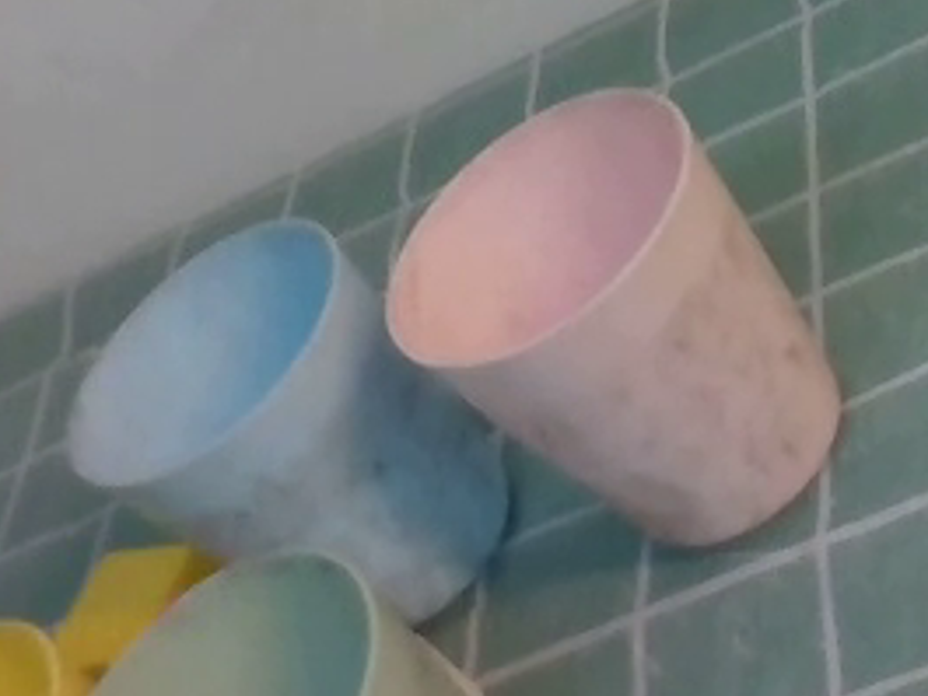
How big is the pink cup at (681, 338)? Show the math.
True size ≈ 10.3 cm
Edge pixels: (463, 169), (826, 450)
Size in pixels = √((826 - 463)² + (450 - 169)²) = 459 px
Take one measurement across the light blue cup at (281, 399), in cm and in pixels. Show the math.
True size ≈ 10.2 cm
Edge pixels: (135, 314), (501, 527)
Size in pixels = √((501 - 135)² + (527 - 314)²) = 423 px
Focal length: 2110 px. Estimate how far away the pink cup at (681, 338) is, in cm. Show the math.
Distance from the camera = focal length · true size / size in pixels = 2110 · 10.3 / 459 = 47.3 cm
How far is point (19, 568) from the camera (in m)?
0.606
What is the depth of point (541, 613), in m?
0.472
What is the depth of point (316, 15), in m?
0.643
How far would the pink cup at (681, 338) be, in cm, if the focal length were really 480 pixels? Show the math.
Distance from the camera = focal length · true size / size in pixels = 480 · 10.3 / 459 = 10.8 cm
